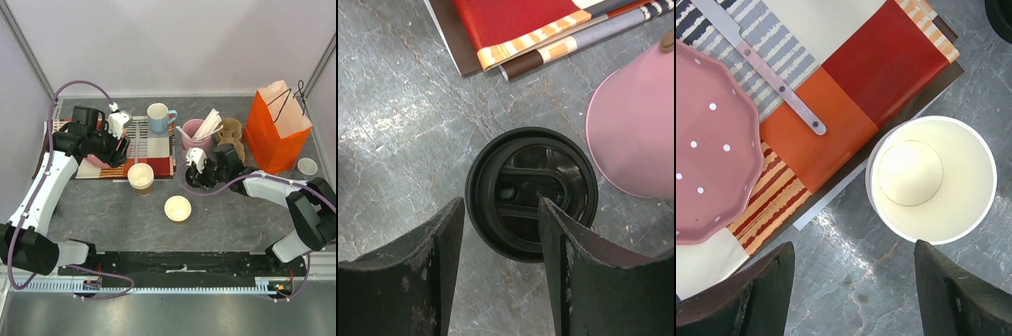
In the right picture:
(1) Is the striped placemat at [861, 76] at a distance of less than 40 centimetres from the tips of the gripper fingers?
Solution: yes
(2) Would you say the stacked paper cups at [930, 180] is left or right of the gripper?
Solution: With respect to the fingers, the stacked paper cups at [930, 180] is located on the right.
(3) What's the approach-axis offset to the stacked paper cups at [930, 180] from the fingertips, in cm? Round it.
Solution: The stacked paper cups at [930, 180] lies ahead of the gripper tips, along the gripper axis, by 14 centimetres.
